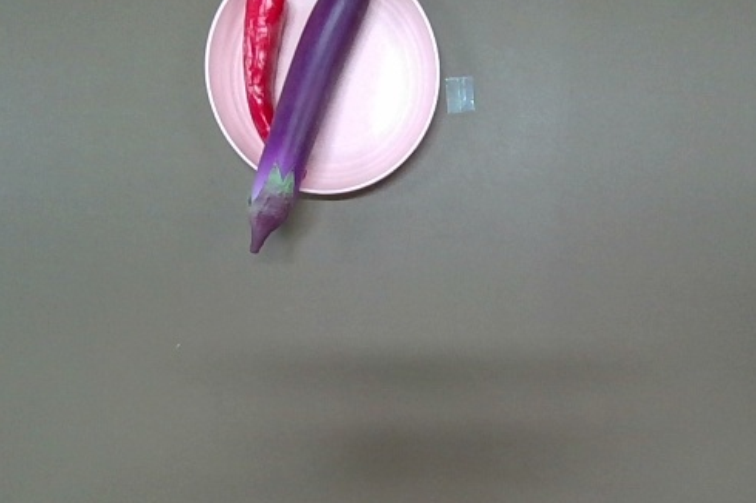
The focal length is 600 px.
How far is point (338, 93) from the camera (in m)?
0.52
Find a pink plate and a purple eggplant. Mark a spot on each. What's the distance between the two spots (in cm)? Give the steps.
Pink plate: pixel (383, 105), depth ≈ 52.5 cm
Purple eggplant: pixel (335, 20), depth ≈ 48.5 cm
Gap across the image ≈ 6.5 cm
Depth gap = 52.5 - 48.5 = 4.0 cm
Distance = √(gap across the image² + depth gap²) = √(6.5² + 4.0²) = 7.6 cm
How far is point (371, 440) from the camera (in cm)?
58.0
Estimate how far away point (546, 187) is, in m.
0.54
